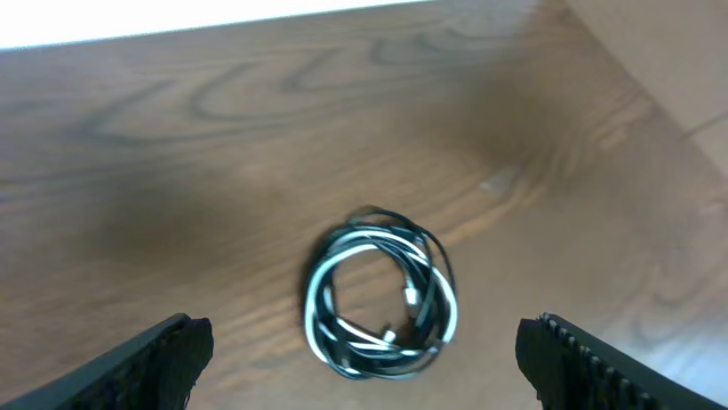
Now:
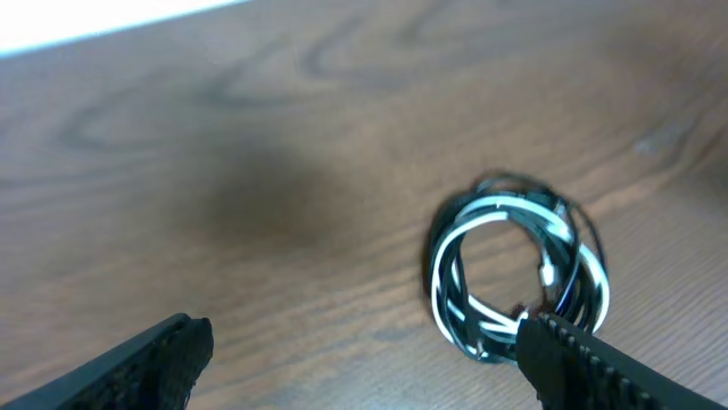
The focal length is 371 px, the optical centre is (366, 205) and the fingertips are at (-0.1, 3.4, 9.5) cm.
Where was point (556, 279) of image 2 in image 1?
[418, 300]
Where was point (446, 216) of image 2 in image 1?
[320, 249]
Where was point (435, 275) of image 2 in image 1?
[310, 302]
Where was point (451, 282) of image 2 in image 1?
[324, 309]
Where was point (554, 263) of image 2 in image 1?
[416, 286]
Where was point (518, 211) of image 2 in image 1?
[386, 241]
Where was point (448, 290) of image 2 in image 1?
[323, 316]
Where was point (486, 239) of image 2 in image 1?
[358, 267]
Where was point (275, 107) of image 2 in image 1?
[159, 144]
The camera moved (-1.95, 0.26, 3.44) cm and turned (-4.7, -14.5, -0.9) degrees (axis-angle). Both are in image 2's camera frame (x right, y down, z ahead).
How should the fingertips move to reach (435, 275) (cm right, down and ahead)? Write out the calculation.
Match in image 1: (310, 302)
Lens distortion: small
Corrected for the turn = (310, 302) rotated by (4.7, 14.5, 0.9) degrees = (403, 269)
Parallax in x = 403 - 435 = -32 px
Pixels from centre = 403 - 366 = 37 px
Depth = (focal length * move right - pixels from centre * move ahead) / parallax = (371 * (-1.95) - 37 * 3.44) / (-32) = (-723.45 - 127.28) / (-32) = -850.73 / (-32) = 26.6 cm
Right of the camera = (x - centre x) * depth / focal length = (435 - 366) * 26.6 / 371 = 4.9 cm
Down from the camera = (y - centre y) * depth / focal length = (275 - 205) * 26.6 / 371 = 5.0 cm
Offset = (right, down, depth) - fingertips = (4.9, 5.0, 26.6) - (-0.1, 3.4, 9.5) = (5.0, 1.6, 17.1) cm
Would closing now pinch that exact spot? no
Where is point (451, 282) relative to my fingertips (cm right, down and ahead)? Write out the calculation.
Match in image 1: (324, 309)
Lens distortion: small
Corrected for the turn = (324, 309) rotated by (4.7, 14.5, 0.9) degrees = (417, 277)
Parallax in x = 417 - 451 = -34 px
Pixels from centre = 417 - 366 = 51 px
Depth = (focal length * move right - pixels from centre * move ahead) / parallax = (371 * (-1.95) - 51 * 3.44) / (-34) = (-723.45 - 175.44) / (-34) = -898.89 / (-34) = 26.4 cm
Right of the camera = (x - centre x) * depth / focal length = (451 - 366) * 26.4 / 371 = 6.0 cm
Down from the camera = (y - centre y) * depth / focal length = (282 - 205) * 26.4 / 371 = 5.5 cm
Offset = (right, down, depth) - fingertips = (6.0, 5.5, 26.4) - (-0.1, 3.4, 9.5) = (6.1, 2.1, 16.9) cm
Would closing now pinch that exact spot? no
